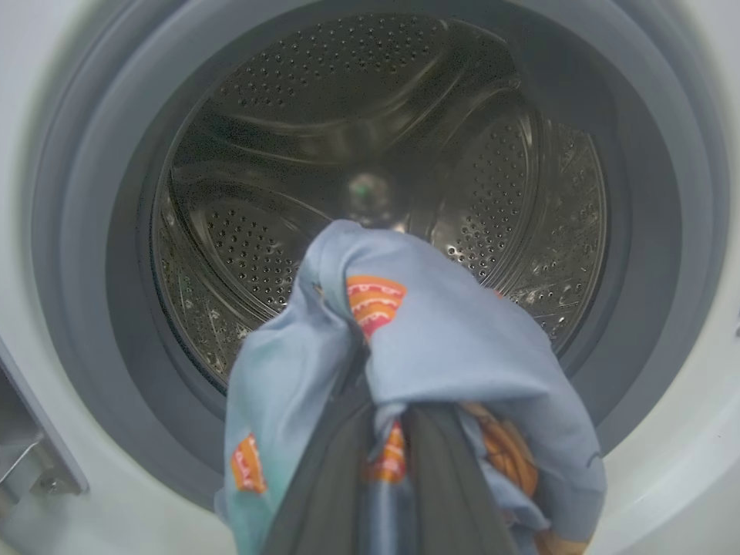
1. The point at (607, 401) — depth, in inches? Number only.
8.5
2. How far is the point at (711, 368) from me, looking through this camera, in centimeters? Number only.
20.1
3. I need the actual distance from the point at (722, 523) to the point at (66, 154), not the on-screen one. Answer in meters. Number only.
0.432
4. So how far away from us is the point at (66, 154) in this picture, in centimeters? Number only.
11.6
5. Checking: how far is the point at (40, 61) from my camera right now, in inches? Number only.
4.1
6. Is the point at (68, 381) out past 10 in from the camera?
No.
